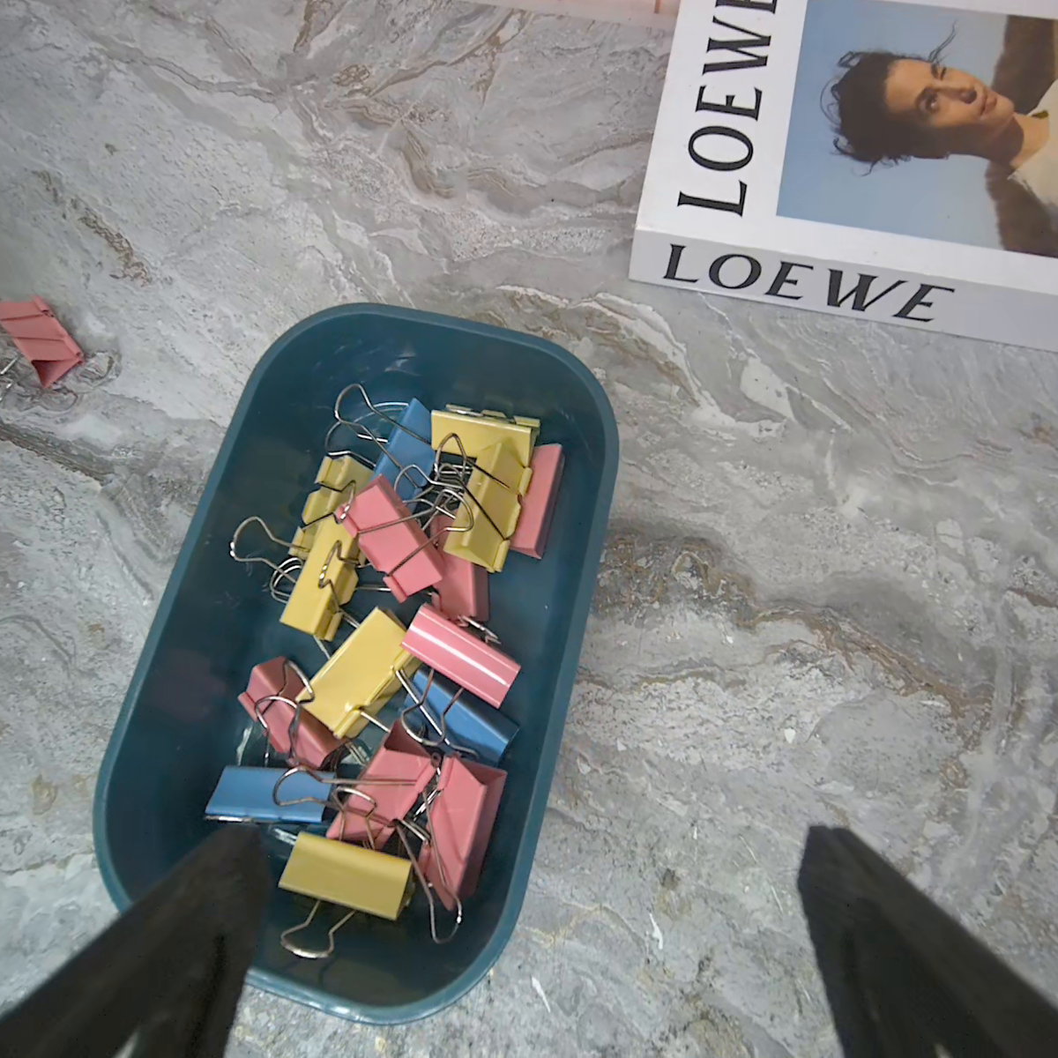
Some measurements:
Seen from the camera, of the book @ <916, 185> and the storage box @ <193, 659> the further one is the book.
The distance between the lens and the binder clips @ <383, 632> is 266 millimetres.
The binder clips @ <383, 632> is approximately 30 millimetres in width.
